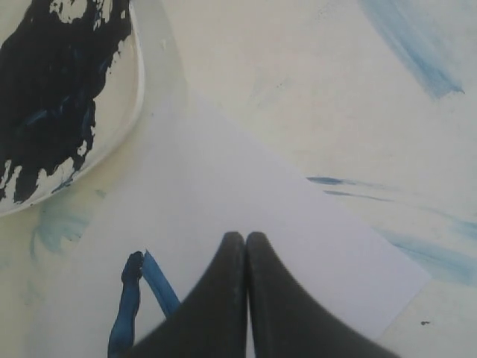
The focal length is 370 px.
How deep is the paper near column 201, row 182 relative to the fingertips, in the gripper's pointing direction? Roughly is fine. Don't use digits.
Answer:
twelve centimetres
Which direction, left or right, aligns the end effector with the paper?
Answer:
left
